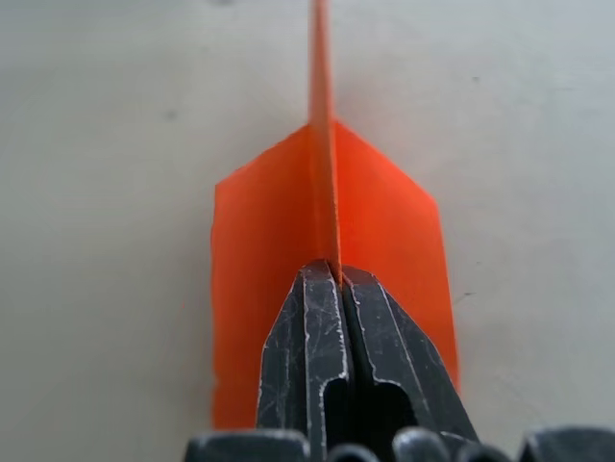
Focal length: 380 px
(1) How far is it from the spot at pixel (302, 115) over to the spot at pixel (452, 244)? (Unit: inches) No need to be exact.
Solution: roughly 3 in
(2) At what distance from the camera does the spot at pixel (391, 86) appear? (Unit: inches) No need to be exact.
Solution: Around 6 in.
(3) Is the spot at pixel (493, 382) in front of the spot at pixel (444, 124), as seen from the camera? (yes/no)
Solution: yes
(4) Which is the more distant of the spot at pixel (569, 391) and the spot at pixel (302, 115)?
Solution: The spot at pixel (302, 115), it's more distant.
